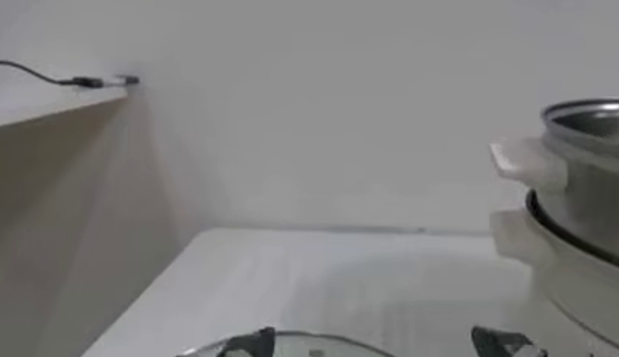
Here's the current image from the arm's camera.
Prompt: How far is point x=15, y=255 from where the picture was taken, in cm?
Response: Looks like 84.4 centimeters.

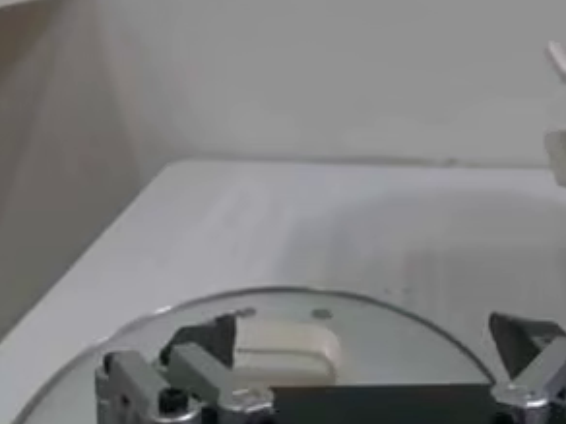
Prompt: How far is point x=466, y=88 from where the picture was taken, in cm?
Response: Looks like 67.1 centimeters.

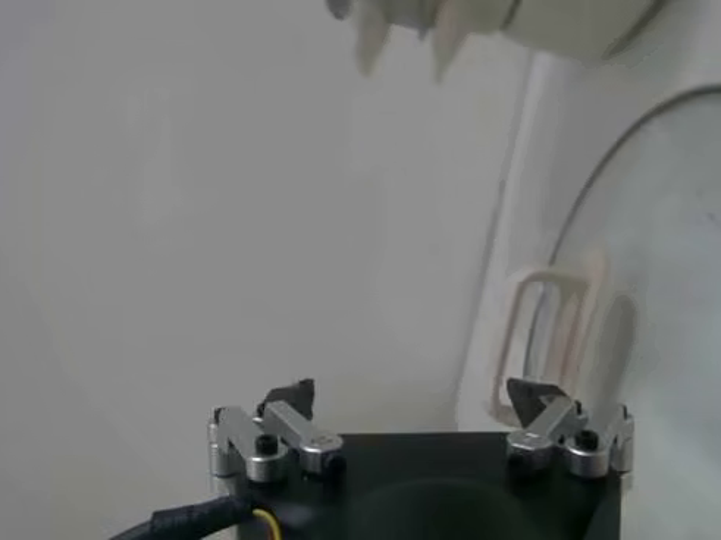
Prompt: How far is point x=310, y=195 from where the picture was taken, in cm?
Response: Looks like 68.2 centimeters.

